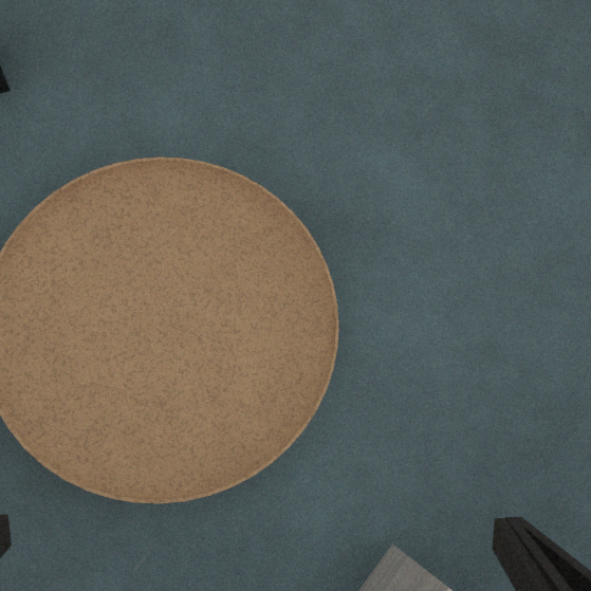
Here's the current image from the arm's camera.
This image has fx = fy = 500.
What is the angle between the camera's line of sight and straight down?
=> 15 deg
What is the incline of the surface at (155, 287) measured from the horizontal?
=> 0 deg
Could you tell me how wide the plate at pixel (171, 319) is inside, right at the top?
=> 16 centimeters
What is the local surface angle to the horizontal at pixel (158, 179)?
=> 26 deg
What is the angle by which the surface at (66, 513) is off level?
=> 0 deg
